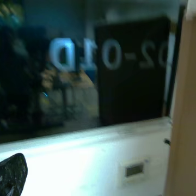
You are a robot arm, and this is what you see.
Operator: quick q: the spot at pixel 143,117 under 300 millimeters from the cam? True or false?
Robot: false
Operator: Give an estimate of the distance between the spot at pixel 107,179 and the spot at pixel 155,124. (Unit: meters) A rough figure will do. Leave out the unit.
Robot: 0.28
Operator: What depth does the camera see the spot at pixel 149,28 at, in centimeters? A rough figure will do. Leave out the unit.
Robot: 57
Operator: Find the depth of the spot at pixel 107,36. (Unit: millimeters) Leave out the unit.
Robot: 539
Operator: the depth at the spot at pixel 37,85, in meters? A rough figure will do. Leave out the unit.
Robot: 0.54
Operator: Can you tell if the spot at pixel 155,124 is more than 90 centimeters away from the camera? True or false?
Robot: false
